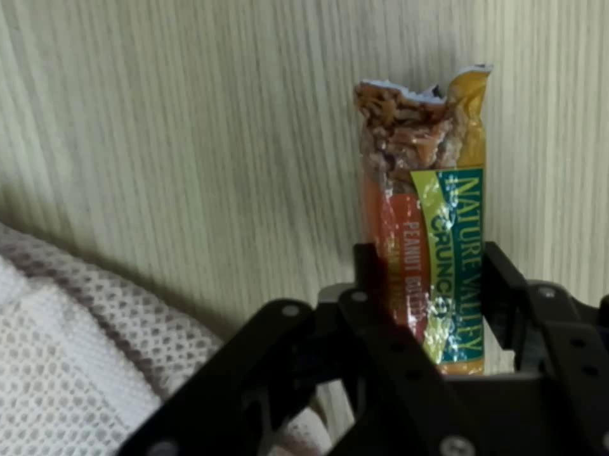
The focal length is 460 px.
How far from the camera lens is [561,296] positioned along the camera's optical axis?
0.380 feet

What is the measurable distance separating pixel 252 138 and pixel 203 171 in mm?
23

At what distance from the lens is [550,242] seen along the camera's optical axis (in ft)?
0.595

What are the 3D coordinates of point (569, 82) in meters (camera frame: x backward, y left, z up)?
(-0.168, -0.101, 0.056)

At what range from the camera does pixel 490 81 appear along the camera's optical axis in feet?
0.555

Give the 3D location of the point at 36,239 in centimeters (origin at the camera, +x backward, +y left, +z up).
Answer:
(-18.2, 10.0, -0.4)

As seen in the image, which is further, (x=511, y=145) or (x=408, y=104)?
(x=511, y=145)

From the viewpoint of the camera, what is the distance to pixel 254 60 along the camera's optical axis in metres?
0.171

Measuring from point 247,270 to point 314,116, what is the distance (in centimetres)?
6.7

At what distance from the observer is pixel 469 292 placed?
147 millimetres

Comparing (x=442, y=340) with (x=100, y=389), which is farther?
(x=100, y=389)

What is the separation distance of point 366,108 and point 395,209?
0.033 metres

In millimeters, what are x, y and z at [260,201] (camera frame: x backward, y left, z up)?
(-182, 17, 11)

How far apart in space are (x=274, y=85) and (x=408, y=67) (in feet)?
0.166

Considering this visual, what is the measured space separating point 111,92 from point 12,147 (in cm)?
4.3

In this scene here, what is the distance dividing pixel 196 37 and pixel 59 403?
5.77 inches

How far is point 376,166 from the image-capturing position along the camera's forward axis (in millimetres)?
144

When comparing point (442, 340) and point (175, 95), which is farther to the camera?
point (175, 95)

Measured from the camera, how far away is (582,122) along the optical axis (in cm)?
17.1

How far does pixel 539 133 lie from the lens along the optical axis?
173 millimetres

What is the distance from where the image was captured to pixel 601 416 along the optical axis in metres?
0.071
